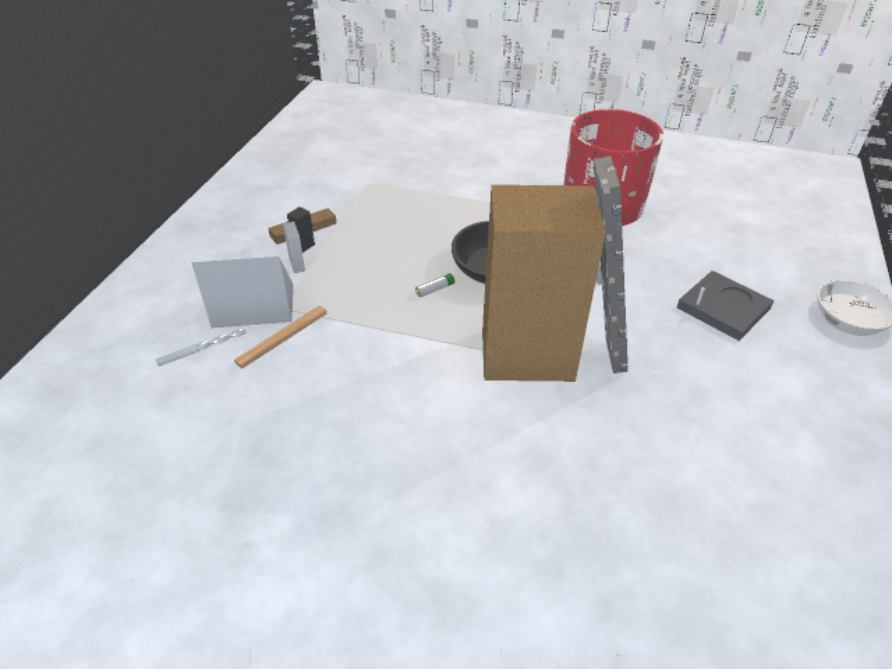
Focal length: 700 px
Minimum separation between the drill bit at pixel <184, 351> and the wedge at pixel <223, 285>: 1cm
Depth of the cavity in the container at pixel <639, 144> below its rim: 11cm
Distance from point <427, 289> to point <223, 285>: 24cm
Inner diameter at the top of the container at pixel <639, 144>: 11cm
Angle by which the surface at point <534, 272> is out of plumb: 0°
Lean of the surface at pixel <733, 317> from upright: 89°
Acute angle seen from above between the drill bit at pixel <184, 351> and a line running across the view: 32°
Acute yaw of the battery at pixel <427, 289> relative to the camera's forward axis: 56°
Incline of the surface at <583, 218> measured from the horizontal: 0°
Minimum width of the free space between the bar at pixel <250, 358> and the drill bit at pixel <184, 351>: 3cm
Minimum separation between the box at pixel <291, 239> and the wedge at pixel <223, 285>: 2cm
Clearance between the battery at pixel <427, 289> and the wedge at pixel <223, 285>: 15cm
